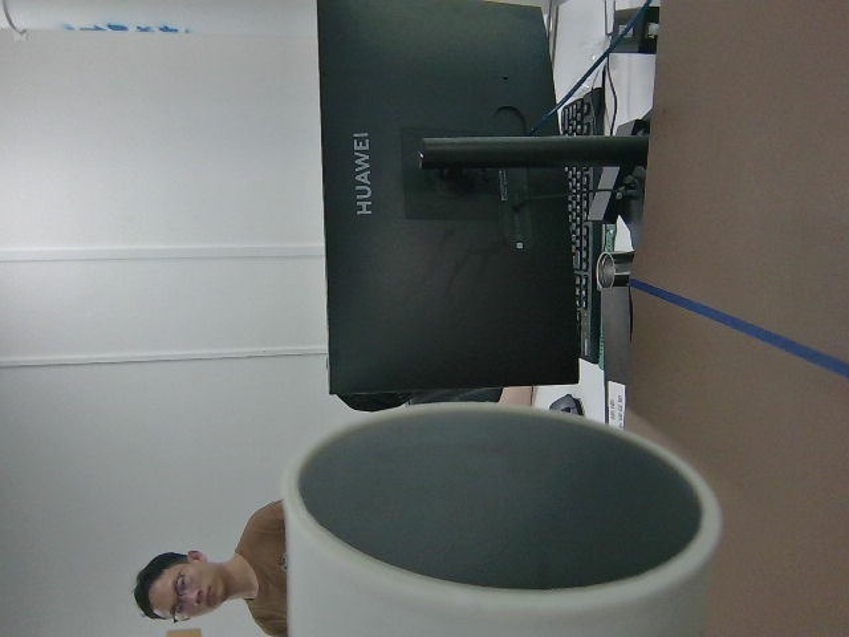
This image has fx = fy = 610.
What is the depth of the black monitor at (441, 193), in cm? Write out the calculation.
Physical size ≈ 31.0 cm
Edges: (324, 197), (564, 189)
Apparent size = √((564 − 324)² + (197 − 189)²) = 240 px
Depth = focal length × physical size / apparent size = 610 × 31.0 / 240 = 78.8 cm
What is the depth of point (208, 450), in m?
2.594
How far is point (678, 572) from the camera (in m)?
0.118
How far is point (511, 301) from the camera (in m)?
0.764
